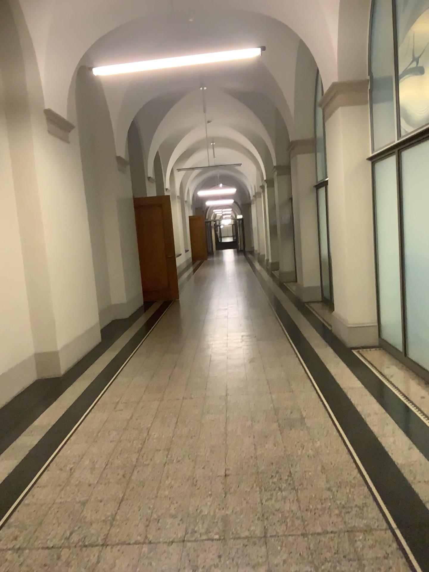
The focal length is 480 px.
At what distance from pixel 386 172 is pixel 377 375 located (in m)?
2.04

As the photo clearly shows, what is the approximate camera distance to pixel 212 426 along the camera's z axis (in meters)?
3.70

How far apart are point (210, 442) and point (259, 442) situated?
0.35 metres

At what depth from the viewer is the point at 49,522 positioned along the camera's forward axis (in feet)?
8.43

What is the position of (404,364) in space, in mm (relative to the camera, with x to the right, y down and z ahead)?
(1929, 815, 4867)

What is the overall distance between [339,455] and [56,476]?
1831 millimetres

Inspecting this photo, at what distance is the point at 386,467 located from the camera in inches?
114

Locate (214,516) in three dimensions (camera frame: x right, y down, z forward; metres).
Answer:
(0.00, 1.23, 2.53)

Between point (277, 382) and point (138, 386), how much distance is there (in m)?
1.37

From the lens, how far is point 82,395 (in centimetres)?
464

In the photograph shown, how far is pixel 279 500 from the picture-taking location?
2.62 metres

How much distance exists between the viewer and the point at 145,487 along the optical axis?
2.87 m

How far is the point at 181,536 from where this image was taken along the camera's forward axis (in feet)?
7.84

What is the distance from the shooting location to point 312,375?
15.6 ft

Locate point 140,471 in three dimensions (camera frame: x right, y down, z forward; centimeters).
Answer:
(-48, 120, 307)

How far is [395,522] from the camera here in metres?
2.37
